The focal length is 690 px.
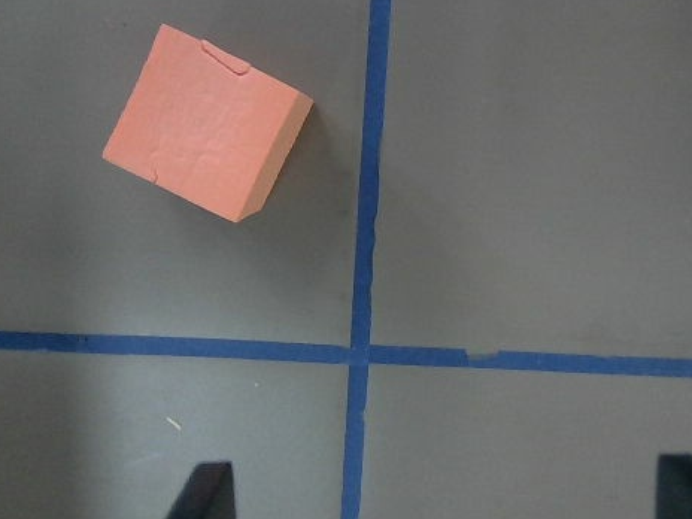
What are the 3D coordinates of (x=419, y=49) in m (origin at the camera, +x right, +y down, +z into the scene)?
(0.035, -0.101, 0.326)

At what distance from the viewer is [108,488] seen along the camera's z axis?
37.4 centimetres

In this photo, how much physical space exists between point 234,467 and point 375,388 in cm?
8.4

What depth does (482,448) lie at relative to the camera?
0.361m

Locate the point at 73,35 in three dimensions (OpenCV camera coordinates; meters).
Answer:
(-0.129, -0.107, 0.333)

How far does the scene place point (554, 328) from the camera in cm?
34.8

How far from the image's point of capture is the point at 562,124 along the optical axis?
0.329m

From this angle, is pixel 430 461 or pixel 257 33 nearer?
pixel 257 33

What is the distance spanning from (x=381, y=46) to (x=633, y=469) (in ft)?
0.829

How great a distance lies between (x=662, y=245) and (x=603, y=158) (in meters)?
0.054

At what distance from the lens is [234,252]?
1.142 feet

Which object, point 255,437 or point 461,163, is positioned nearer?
point 461,163

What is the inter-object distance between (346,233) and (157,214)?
9.4cm

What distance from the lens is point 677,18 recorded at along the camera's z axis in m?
0.318

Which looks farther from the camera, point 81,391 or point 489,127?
point 81,391

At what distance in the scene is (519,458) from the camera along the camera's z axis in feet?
1.186

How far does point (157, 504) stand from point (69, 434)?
0.058 metres

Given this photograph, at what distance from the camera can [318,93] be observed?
1.090ft

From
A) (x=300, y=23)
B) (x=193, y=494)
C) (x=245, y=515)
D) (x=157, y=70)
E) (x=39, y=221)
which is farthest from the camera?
(x=245, y=515)

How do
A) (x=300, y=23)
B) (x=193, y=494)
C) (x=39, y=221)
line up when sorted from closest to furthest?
(x=193, y=494)
(x=300, y=23)
(x=39, y=221)

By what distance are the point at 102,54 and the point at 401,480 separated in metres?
0.261

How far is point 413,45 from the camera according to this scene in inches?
12.83

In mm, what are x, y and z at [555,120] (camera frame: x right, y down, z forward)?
(102, -68, 329)
